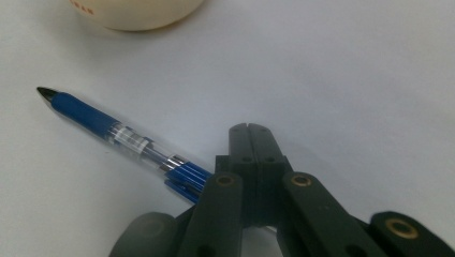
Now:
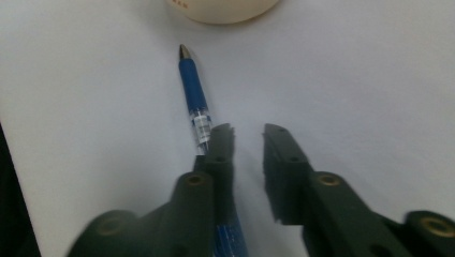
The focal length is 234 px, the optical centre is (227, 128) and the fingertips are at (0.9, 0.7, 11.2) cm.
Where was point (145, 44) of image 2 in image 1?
[50, 57]
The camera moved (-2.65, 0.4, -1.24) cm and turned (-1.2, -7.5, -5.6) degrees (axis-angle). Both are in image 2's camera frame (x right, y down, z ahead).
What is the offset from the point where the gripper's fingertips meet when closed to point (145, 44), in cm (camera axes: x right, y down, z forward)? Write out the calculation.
In image 1: (50, 57)
Lens distortion: small
With the camera's turn undone = (50, 57) rotated by (1.2, 7.5, 5.6) degrees = (100, 43)
Disparity in x = 100 - 145 = -45 px
Pixels from centre = 100 - 227 = -127 px
Depth = (focal length × move right - pixels from centre × move ahead) / disparity = (234 × (-2.65) - (-127) × (-1.24)) / (-45) = (-620.1 - 157.48) / (-45) = -777.58 / (-45) = 17.3 cm
Right of the camera = (x - centre x) × depth / focal length = (145 - 227) × 17.3 / 234 = -6.1 cm
Down from the camera = (y - centre y) × depth / focal length = (44 - 128) × 17.3 / 234 = -6.2 cm
Offset = (right, down, depth) - fingertips = (-6.1, -6.2, 17.3) - (0.9, 0.7, 11.2) = (-7.0, -6.9, 6.1) cm
Is that point where the fingertips would close? no
